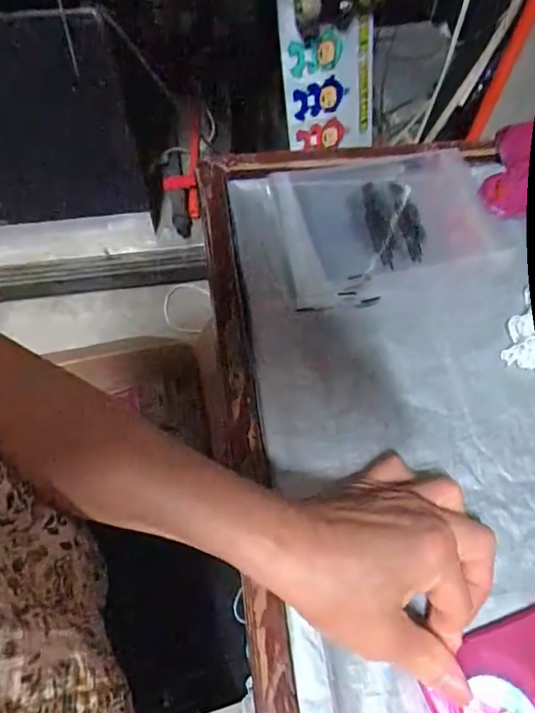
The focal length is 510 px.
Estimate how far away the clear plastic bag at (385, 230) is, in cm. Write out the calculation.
Opposite edges: (240, 262), (508, 226)
Real size ≈ 23.2 cm
Size in the image = √((508 − 240)² + (262 − 226)²) = 270 px
Distance from the camera = focal length × real size / size in the image = 510 × 23.2 / 270 = 43.8 cm
